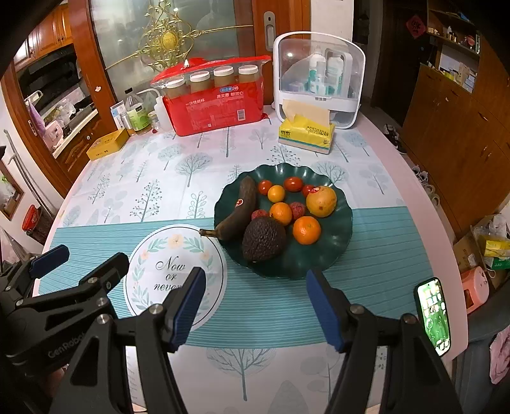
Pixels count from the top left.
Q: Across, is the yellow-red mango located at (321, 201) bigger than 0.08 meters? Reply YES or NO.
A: NO
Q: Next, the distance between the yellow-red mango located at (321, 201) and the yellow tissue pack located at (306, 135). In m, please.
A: 0.214 meters
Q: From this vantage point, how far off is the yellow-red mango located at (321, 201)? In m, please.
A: 0.301 meters
